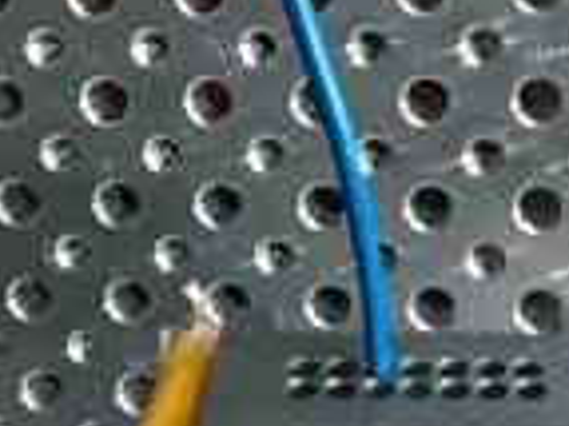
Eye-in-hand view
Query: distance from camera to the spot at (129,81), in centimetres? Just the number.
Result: 22.4
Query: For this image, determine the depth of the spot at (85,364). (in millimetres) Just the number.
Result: 246
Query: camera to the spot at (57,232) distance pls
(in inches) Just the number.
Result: 9.3
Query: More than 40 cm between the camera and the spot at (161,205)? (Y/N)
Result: N
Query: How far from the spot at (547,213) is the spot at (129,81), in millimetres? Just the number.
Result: 81
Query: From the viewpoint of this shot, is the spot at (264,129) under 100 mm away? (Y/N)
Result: N
